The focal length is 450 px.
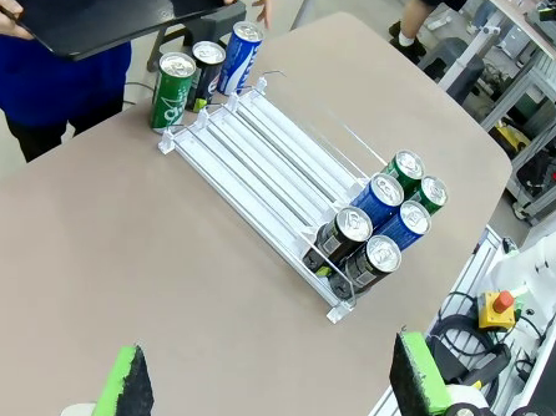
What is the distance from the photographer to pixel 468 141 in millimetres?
1001

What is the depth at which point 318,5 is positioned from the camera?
9.141 feet

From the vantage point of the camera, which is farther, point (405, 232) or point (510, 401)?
point (510, 401)

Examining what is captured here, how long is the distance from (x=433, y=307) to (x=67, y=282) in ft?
1.863

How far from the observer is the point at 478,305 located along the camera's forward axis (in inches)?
37.03

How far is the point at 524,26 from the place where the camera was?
1.728 m

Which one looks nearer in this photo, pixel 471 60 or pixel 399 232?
pixel 399 232

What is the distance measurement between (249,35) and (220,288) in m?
0.402

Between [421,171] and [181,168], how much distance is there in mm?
363

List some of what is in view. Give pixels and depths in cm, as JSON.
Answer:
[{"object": "rack", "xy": [263, 156], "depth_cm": 73.7}]

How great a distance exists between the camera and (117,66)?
0.962 m

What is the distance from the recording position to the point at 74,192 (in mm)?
591

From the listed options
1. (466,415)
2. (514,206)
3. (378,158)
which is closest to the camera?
(466,415)

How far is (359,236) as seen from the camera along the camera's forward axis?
0.569 metres

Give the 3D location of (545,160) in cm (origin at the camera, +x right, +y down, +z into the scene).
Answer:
(161.2, -29.6, 238.0)

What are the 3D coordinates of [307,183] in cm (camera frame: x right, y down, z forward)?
(4.9, -4.0, 74.2)

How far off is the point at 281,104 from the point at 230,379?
504 mm

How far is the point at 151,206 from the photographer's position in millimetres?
625
